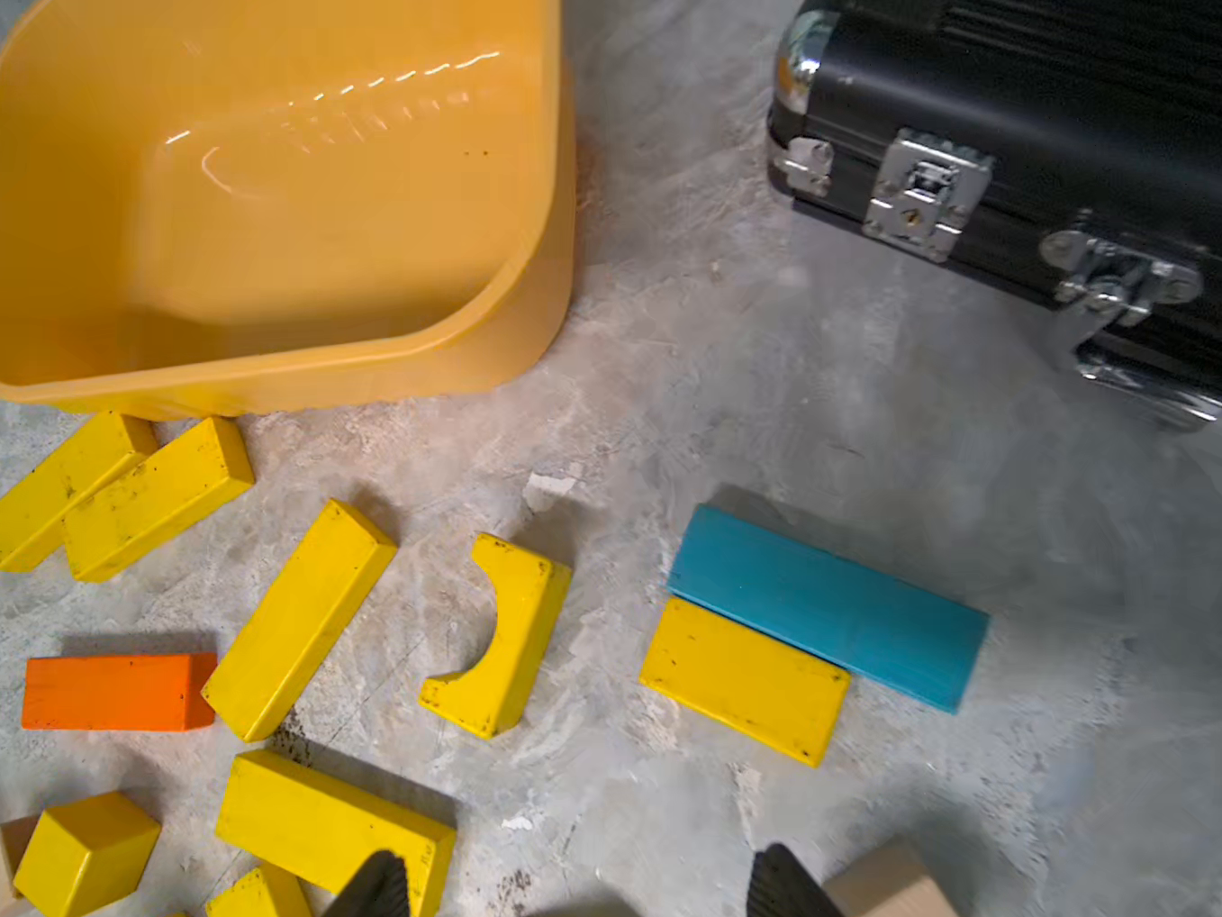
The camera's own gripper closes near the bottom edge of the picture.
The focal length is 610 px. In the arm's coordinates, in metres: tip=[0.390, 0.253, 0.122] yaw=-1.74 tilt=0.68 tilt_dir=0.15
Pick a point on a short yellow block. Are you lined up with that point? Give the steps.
Short yellow block: at (730, 672)
Spot straight below the gripper: (645, 756)
Offset right in the image ≈ 0.029 m
Offset up in the image ≈ 0.027 m
Image right, in the arm's axes = (cos(yaw), sin(yaw)) = (cos(-1.74), sin(-1.74)) = (-0.168, -0.986)
Image up, in the arm's axes = (-sin(yaw), cos(yaw)) = (0.986, -0.168)
Move = offset right * image right + offset up * image up = 0.029 * (-0.168, -0.986) + 0.027 * (0.986, -0.168) = (0.022, -0.033) m
New position = tip + move = (0.390, 0.253) + (0.022, -0.033) = (0.412, 0.220) m
Distance to move = sqrt(0.022^2 + (-0.033)^2) = 0.040 m
Lined up (within 0.02 m)? 0.040 >= 0.02, so no
